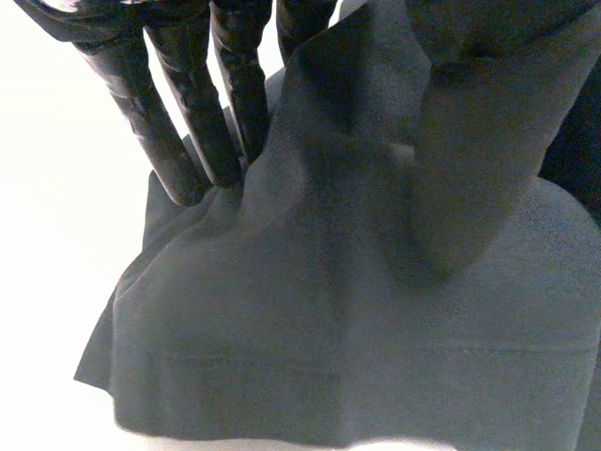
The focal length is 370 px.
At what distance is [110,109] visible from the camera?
2.054 feet

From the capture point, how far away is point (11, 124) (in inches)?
23.24

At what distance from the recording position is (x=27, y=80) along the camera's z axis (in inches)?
23.79

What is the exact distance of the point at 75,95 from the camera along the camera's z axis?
2.021 feet

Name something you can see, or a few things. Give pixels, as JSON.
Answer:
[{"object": "cloth", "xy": [329, 318]}]
